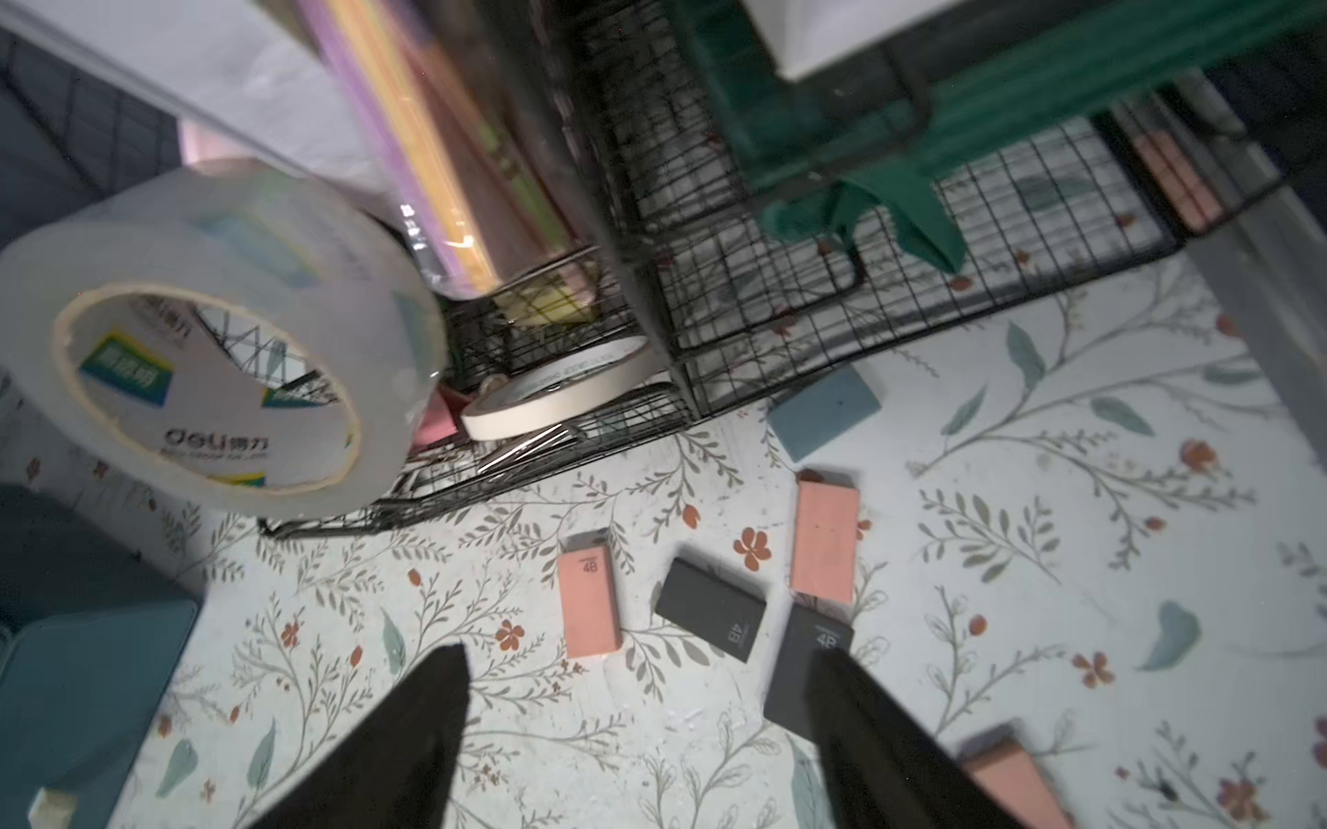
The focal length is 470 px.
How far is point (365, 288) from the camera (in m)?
0.154
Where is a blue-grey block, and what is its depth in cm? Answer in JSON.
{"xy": [836, 401], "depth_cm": 21.1}
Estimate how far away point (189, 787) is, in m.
0.260
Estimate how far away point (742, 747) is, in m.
0.198
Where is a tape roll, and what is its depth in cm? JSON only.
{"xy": [232, 237], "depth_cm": 13.1}
